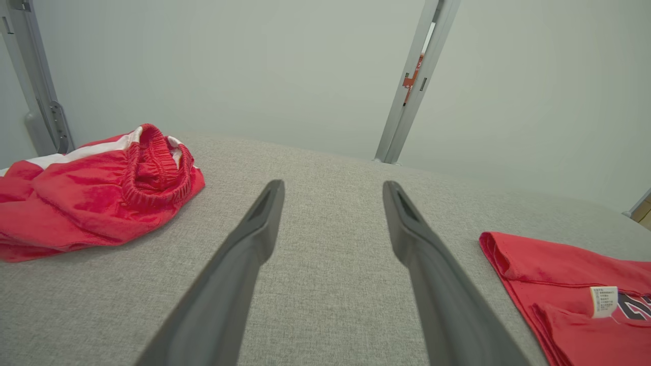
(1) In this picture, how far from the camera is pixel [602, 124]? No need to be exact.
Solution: 0.71 m
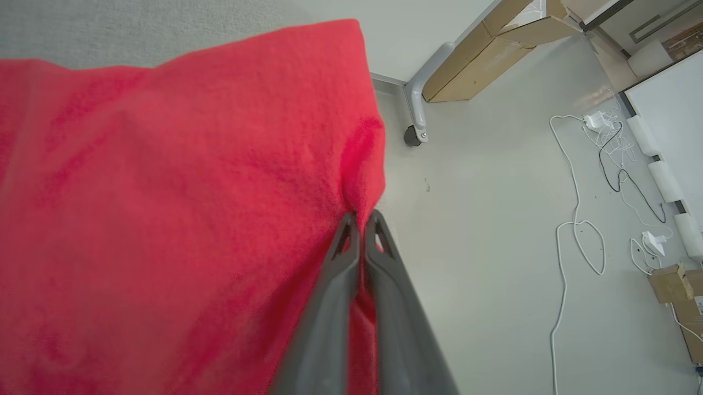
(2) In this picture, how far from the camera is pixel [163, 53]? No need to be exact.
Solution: 0.19 m
